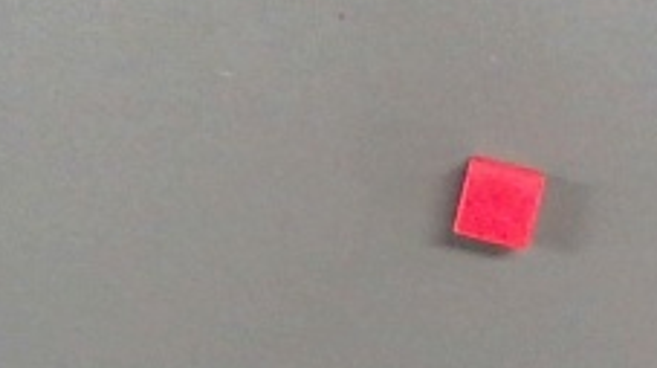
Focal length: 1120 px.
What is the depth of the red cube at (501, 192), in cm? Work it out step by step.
True span ~ 4.0 cm
Opposite edges: (489, 245), (509, 163)
Apparent span = sqrt((509 - 489)**2 + (245 - 163)**2) = 84 px
Depth = focal length * true span / apparent span = 1120 * 4.0 / 84 = 53.3 cm
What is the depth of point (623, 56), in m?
0.541
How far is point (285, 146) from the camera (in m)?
0.553
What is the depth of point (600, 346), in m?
0.567
